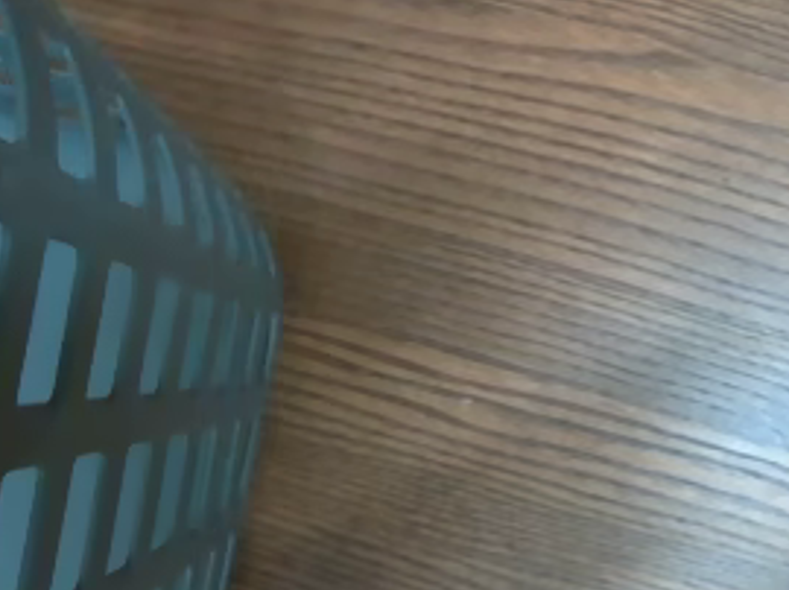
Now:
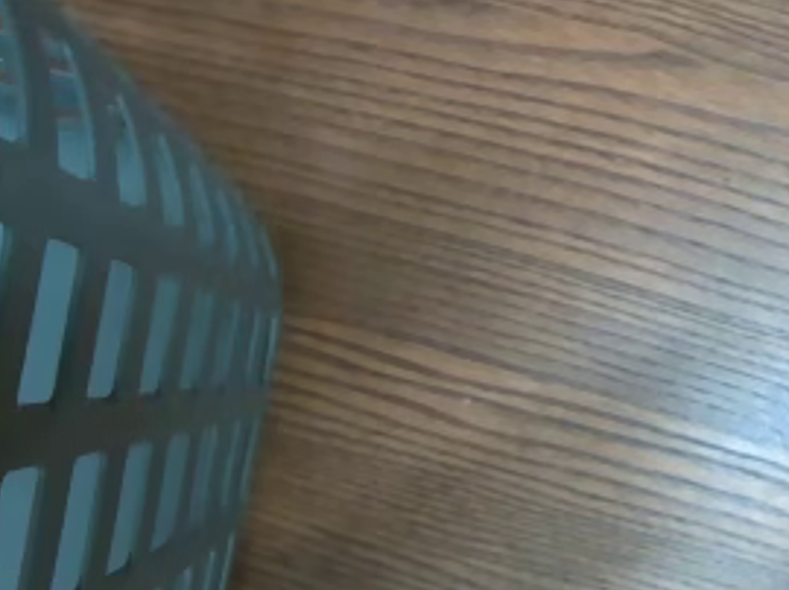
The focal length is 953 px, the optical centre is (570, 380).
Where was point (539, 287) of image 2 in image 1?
[539, 287]
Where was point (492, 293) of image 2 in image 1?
[492, 293]
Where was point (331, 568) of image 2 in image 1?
[331, 568]
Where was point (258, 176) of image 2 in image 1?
[258, 176]
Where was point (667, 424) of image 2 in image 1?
[668, 425]
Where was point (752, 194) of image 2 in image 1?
[753, 194]
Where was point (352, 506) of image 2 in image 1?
[352, 507]
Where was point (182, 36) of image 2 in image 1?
[182, 36]
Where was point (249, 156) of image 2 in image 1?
[249, 156]
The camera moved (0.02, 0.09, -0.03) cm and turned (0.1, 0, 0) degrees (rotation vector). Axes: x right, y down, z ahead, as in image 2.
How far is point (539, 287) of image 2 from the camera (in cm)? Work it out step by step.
Match in image 1: (539, 287)
Lens distortion: small
With the camera's turn undone = (539, 287) rotated by (-0.1, 0, 0) degrees = (539, 289)
Parallax in y = 289 − 287 = 2 px, too small to triangulate
Estimated depth ≈ 33.2 cm
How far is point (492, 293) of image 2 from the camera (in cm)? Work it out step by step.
Match in image 1: (492, 293)
Lens distortion: small
With the camera's turn undone = (492, 293) rotated by (-0.1, 0, 0) degrees = (492, 295)
Parallax in y = 295 − 293 = 2 px, too small to triangulate
Estimated depth ≈ 33.3 cm
